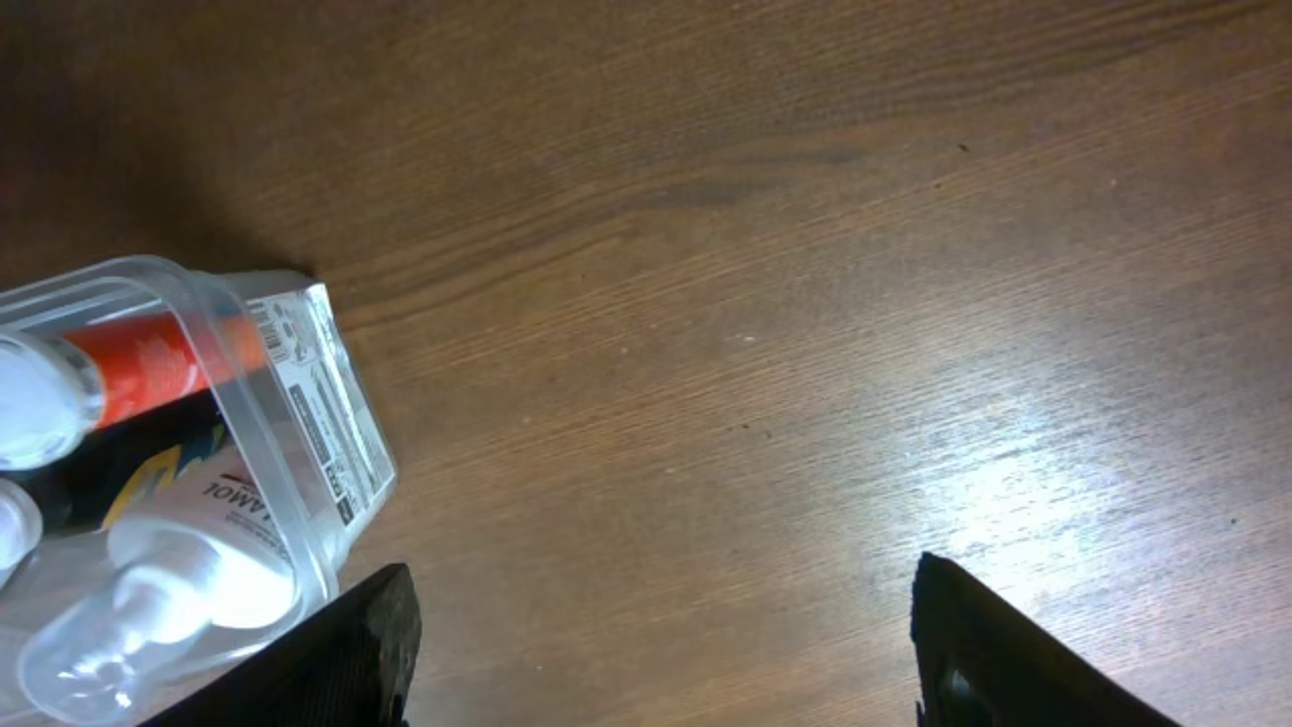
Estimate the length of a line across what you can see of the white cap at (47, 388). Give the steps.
Real size ≈ 3.0 cm
Endpoints: (47, 342), (47, 463)
Apparent size = 463 - 342 = 121 px
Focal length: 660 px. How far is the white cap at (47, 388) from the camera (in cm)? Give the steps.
Distance = focal length × real size / apparent size = 660 × 3.0 / 121 = 16.4 cm
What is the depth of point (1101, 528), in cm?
31.3
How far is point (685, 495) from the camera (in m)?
0.311
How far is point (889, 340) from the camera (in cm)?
29.4
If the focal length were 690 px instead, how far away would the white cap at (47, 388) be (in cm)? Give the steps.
Distance = focal length × real size / apparent size = 690 × 3.0 / 121 = 17.1 cm
